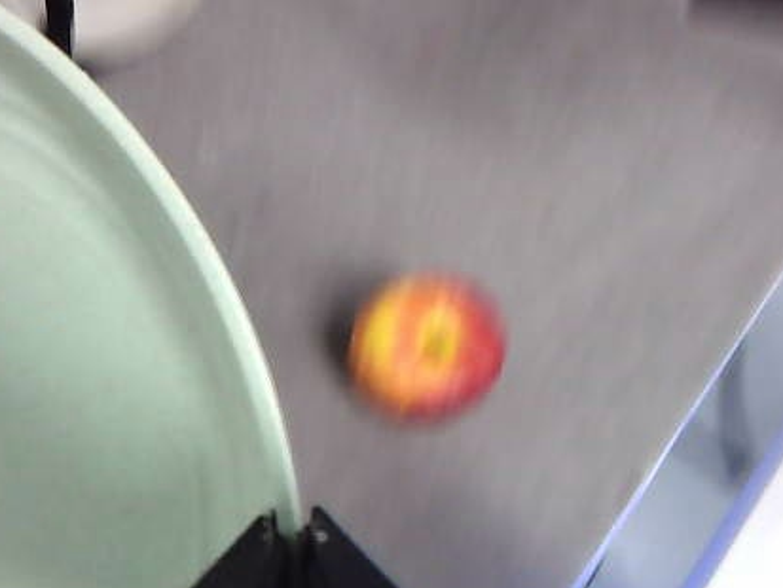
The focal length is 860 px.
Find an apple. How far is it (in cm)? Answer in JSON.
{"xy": [427, 344], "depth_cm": 42.1}
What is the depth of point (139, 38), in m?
0.446
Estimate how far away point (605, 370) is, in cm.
46.0
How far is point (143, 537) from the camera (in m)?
0.153
